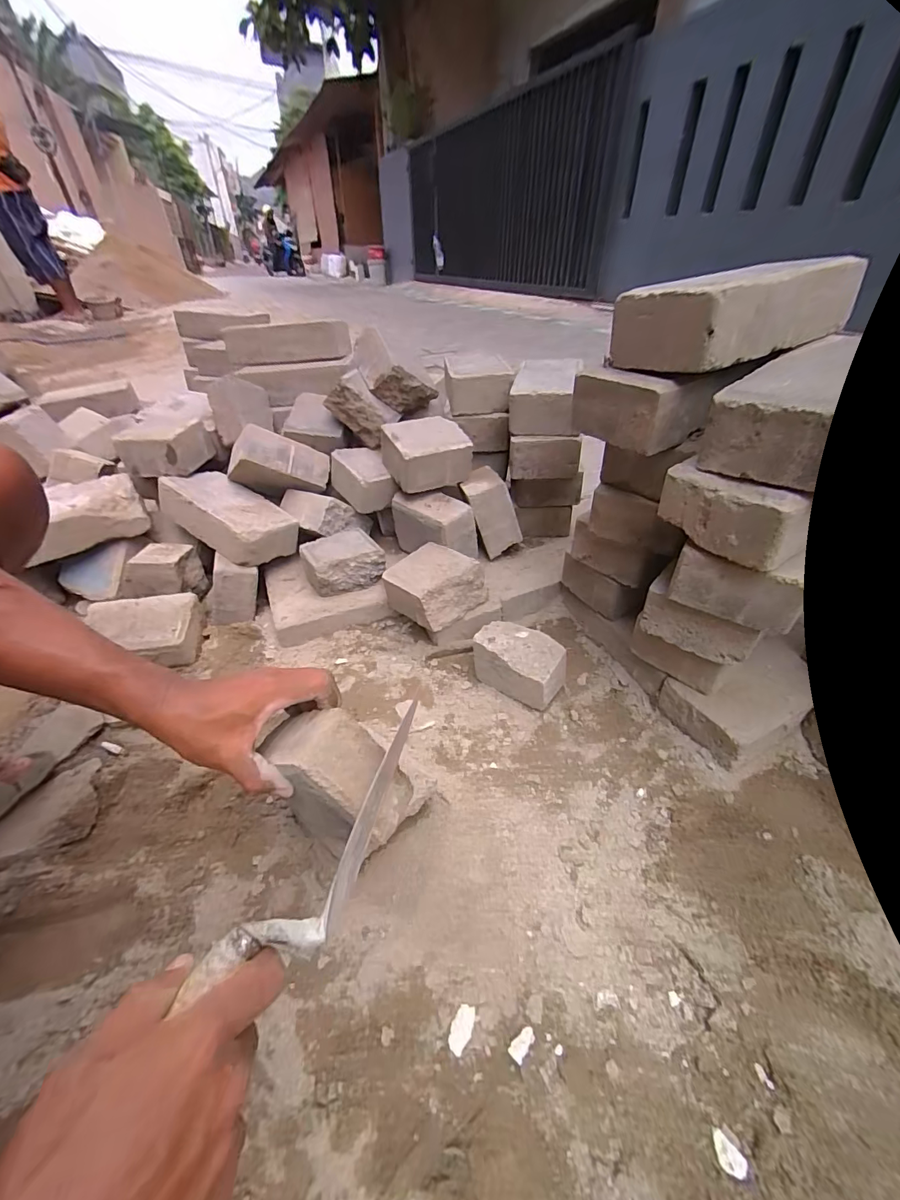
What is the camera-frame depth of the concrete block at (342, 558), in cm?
70.6
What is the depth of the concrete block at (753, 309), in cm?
41.2
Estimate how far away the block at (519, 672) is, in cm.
58.9
